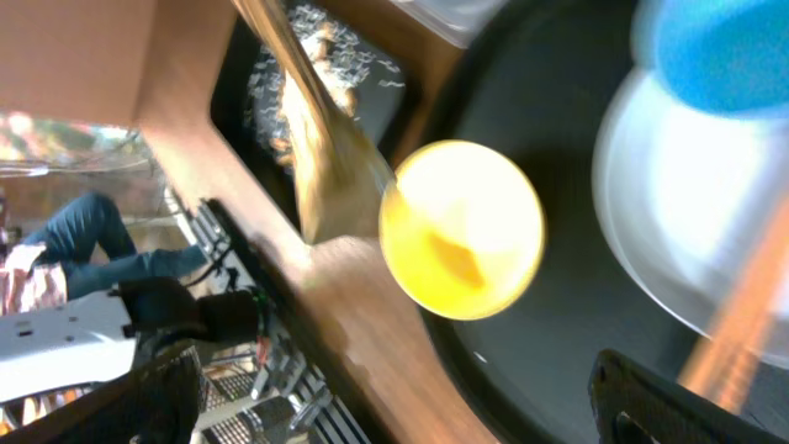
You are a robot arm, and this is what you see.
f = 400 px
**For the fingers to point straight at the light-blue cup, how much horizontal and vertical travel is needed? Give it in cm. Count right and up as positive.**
[13.5, 7.0]

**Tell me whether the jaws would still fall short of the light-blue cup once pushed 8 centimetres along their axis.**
Yes.

